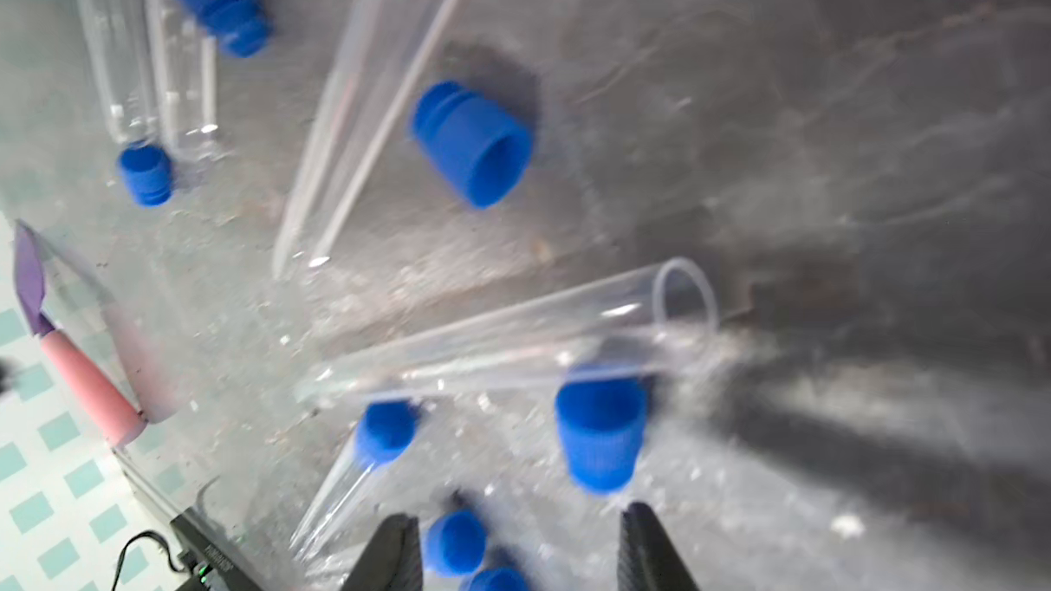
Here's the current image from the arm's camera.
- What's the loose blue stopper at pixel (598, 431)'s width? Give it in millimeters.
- About 15 millimeters.
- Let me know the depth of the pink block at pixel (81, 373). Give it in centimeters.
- Close to 45.4 centimeters.
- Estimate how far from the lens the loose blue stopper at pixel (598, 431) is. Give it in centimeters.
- It's 10.3 centimeters away.
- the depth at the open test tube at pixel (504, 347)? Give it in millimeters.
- Around 133 millimeters.
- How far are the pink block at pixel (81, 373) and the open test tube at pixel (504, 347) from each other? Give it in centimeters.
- 47.1 centimeters
